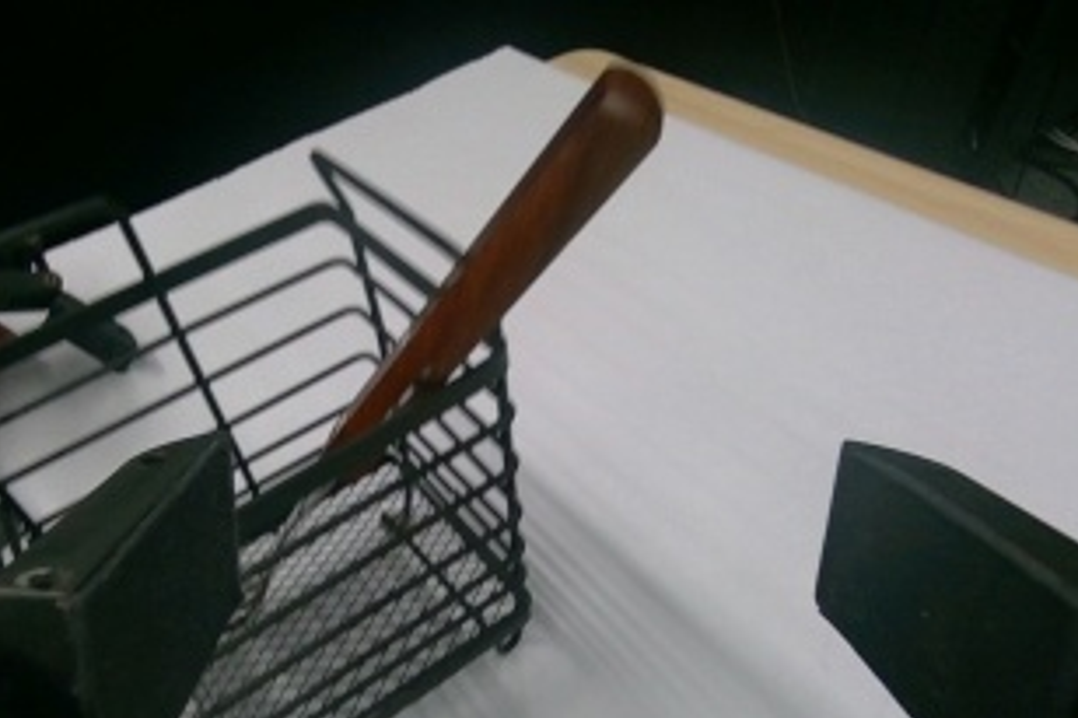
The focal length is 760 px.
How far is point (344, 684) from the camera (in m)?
0.24
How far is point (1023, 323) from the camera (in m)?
0.32
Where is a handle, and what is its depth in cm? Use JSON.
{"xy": [607, 134], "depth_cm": 10.4}
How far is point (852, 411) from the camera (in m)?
0.29
